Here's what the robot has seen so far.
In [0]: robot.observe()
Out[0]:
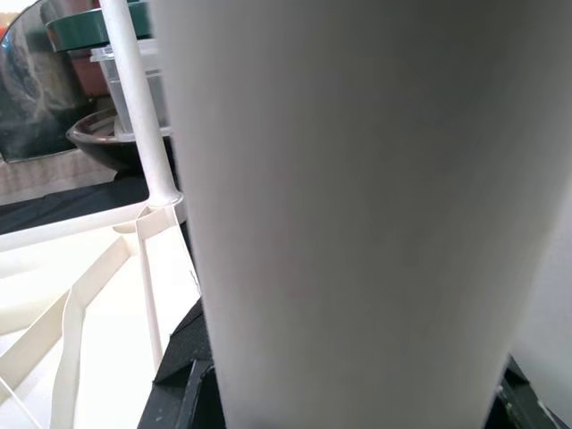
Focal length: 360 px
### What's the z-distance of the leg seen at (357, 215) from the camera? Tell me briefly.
Somewhere near 4.5 centimetres.

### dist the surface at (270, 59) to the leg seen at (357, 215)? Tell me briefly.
Approximately 2.1 centimetres.

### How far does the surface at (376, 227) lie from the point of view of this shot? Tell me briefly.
Roughly 4.5 centimetres from the viewpoint.

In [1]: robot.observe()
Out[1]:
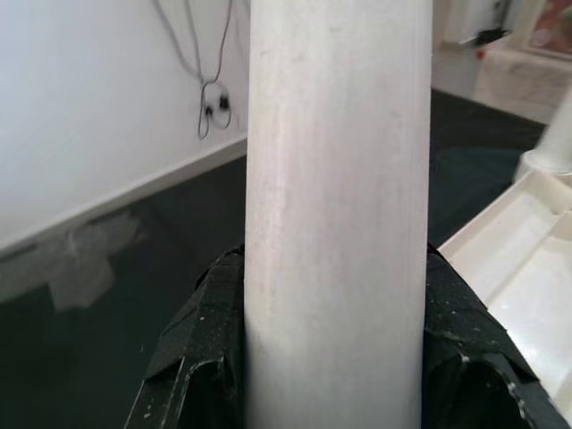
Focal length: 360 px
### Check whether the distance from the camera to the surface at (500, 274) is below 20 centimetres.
no

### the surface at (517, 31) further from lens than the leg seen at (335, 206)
yes

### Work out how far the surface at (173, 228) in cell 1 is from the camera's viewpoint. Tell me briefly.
Somewhere near 42.8 centimetres.

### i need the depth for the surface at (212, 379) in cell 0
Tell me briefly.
Roughly 6.4 centimetres.

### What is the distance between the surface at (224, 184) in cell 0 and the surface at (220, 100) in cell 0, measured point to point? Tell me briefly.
Straight line: 1.1 centimetres.

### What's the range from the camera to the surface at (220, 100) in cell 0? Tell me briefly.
Looks like 4.3 centimetres.

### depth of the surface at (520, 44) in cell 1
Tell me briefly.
About 83.7 centimetres from the camera.

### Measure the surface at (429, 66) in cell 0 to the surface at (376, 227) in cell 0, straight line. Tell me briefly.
I get 1.9 centimetres.

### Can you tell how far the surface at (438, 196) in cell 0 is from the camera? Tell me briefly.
Estimated at 4.4 centimetres.

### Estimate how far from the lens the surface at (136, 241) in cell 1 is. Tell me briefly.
The depth is 41.7 centimetres.

